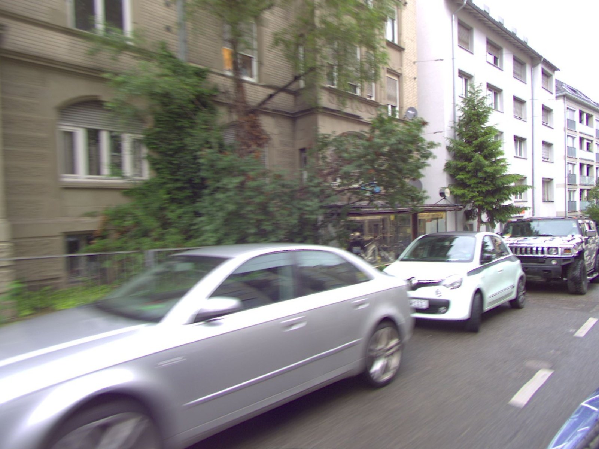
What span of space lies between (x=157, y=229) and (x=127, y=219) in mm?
1082

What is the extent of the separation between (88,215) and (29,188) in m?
1.28

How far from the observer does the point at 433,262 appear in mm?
6257

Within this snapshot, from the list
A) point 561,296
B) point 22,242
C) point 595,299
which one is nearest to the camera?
point 22,242

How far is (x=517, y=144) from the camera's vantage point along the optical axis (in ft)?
95.1

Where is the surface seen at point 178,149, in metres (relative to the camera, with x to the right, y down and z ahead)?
(-3.25, -1.94, 9.91)

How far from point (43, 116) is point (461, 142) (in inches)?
750

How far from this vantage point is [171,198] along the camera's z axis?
9724 mm

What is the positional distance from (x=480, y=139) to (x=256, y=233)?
633 inches

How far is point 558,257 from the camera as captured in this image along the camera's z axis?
9.08m

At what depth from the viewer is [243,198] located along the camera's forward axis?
766cm

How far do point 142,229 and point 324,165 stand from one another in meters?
4.42

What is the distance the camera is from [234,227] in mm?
8022

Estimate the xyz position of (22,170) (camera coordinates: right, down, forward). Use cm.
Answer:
(-575, -109, 763)

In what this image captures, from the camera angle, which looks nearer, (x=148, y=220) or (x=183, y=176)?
(x=148, y=220)

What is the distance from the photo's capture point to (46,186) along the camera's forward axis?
793 centimetres

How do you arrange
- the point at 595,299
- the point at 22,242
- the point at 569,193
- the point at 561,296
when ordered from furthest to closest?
the point at 569,193
the point at 561,296
the point at 595,299
the point at 22,242

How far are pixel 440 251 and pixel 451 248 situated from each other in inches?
31.6

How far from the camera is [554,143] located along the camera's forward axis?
32.0 metres

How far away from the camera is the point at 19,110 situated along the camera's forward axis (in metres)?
7.60

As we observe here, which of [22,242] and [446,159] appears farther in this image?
[446,159]

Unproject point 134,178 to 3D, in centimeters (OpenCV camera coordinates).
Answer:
(-426, -114, 952)

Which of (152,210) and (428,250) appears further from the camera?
(152,210)
